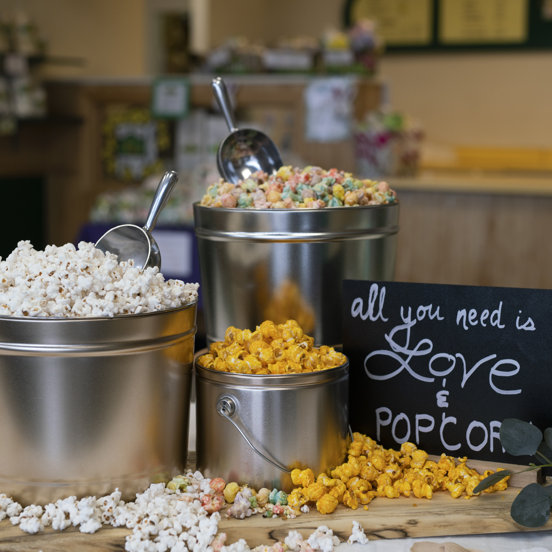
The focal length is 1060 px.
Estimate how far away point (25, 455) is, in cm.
114.4
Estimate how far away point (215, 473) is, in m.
1.22
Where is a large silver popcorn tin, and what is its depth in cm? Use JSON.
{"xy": [290, 264], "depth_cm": 131.8}
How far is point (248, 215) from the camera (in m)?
1.31
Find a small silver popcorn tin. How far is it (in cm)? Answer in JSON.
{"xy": [270, 425], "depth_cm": 117.2}
